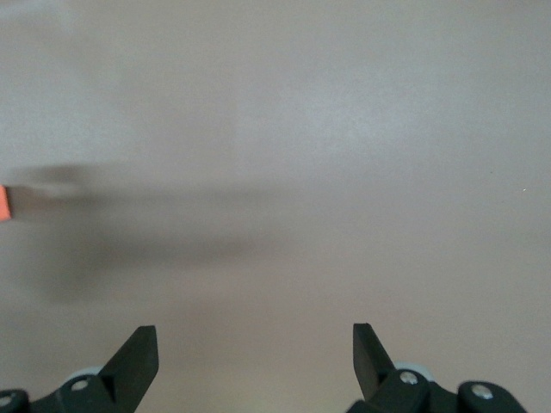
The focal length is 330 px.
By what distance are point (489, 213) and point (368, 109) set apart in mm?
282

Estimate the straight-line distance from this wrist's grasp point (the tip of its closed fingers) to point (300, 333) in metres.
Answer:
0.51

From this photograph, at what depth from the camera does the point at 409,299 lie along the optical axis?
0.61 m

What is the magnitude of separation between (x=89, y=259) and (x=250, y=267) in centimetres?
31.0

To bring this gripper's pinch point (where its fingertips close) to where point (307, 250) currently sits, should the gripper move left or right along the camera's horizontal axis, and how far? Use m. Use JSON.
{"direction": "right", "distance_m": 0.066}

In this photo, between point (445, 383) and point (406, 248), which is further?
point (445, 383)

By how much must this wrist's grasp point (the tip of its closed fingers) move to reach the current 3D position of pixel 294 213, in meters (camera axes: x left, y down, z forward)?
(-0.040, -0.049, 0.434)

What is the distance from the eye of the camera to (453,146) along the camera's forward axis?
22.22 inches

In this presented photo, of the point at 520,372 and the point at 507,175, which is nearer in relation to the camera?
the point at 507,175

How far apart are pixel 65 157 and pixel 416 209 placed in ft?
2.09

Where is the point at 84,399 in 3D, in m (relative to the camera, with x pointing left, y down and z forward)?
(0.057, 0.056, 0.097)

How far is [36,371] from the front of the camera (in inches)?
26.73

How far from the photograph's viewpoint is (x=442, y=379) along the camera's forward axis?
639 millimetres

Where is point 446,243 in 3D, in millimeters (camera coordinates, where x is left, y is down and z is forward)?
(-302, 65, 594)

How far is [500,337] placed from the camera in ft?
2.03

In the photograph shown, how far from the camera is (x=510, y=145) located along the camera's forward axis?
1.835 ft

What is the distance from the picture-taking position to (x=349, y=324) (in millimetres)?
629

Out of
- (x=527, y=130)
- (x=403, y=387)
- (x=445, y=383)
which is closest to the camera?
(x=403, y=387)

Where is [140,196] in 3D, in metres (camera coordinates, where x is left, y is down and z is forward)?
(0.250, -0.021, 0.606)

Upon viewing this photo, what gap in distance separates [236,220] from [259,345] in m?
0.25

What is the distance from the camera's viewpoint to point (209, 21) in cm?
54.9

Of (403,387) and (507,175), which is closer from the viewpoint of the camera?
(403,387)

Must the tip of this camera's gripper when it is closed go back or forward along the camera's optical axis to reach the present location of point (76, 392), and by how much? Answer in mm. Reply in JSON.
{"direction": "back", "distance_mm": 65}

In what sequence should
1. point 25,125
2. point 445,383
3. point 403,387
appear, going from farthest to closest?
point 445,383, point 25,125, point 403,387

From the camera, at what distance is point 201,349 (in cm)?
65.2

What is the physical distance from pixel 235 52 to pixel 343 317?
513 mm

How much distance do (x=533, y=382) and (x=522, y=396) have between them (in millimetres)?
35
